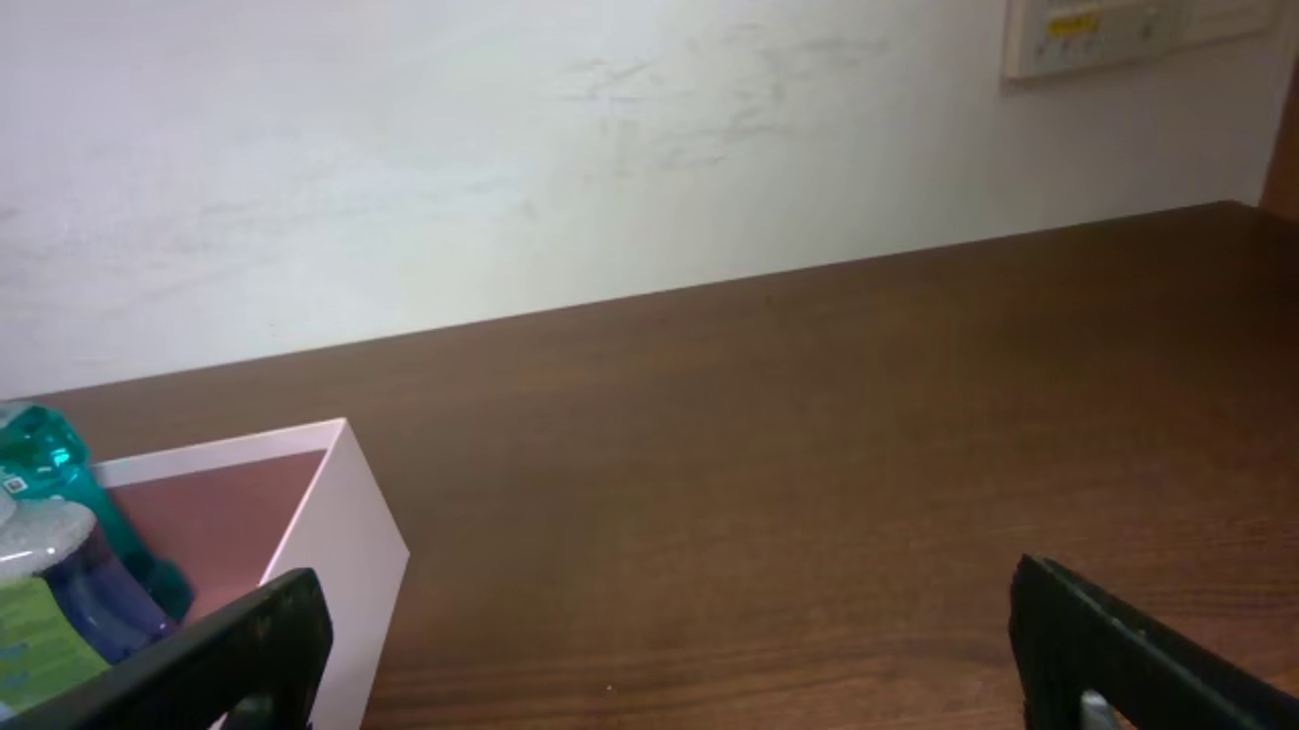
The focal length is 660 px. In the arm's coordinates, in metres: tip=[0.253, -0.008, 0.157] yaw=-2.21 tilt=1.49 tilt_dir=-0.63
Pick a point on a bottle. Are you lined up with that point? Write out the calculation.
Bottle: at (47, 473)
Spot straight below the gripper: below the image
Gap right in the image ≈ -0.280 m
Gap up in the image ≈ 0.162 m
Image right, in the arm's axes = (cos(yaw), sin(yaw)) = (cos(-2.21), sin(-2.21)) = (-0.597, -0.803)
Image up, in the arm's axes = (-sin(yaw), cos(yaw)) = (0.803, -0.597)
Move = gap right · image right + gap up · image up = -0.280 · (-0.597, -0.803) + 0.162 · (0.803, -0.597) = (0.297, 0.128) m
Goal = tip + move = (0.253, -0.008) + (0.297, 0.128) = (0.550, 0.120) m
Length of the move = √(0.297² + 0.128²) = 0.323 m
Lined up (within 0.02 m)? 0.323 ≥ 0.02, so no
